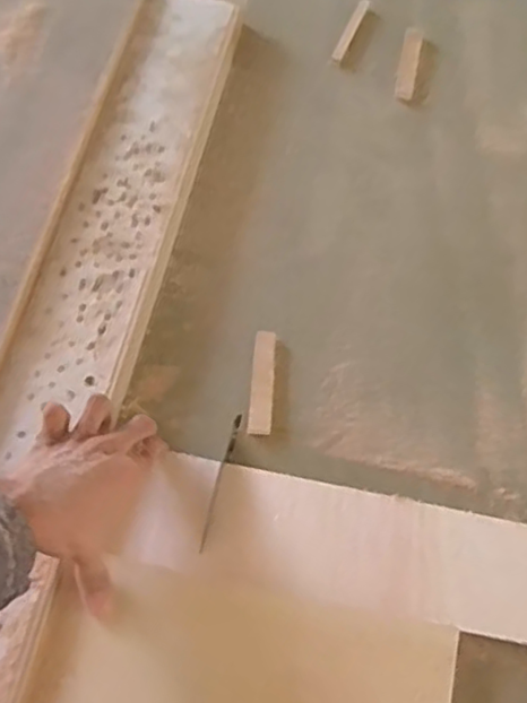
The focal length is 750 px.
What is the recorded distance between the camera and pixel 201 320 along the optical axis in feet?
2.34

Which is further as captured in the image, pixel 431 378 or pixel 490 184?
pixel 490 184

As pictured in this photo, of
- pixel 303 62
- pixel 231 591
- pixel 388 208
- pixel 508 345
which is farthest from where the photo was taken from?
pixel 303 62

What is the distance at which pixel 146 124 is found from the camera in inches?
31.53

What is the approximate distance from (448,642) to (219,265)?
402 millimetres

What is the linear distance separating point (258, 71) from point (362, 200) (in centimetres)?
19.2

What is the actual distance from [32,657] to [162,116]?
534 mm

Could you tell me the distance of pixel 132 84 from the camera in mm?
820

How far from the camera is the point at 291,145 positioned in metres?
0.81

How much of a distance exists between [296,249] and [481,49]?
0.33 m

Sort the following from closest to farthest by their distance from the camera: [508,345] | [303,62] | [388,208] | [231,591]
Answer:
[231,591]
[508,345]
[388,208]
[303,62]

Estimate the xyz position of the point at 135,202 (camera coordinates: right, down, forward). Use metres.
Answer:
(-0.120, -0.136, 0.757)

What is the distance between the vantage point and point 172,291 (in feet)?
2.39

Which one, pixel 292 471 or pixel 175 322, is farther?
pixel 175 322

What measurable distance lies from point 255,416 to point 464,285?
0.24 m

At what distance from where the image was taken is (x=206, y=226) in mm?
760

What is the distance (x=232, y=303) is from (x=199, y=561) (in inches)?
9.85

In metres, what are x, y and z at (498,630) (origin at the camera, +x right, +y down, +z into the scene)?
(0.186, 0.219, 0.562)

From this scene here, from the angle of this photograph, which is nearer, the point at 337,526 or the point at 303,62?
the point at 337,526

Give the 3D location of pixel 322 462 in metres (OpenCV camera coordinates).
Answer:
(0.051, 0.096, 0.641)

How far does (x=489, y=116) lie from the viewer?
0.83 m

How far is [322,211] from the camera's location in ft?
2.54

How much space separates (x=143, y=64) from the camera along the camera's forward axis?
2.730 feet
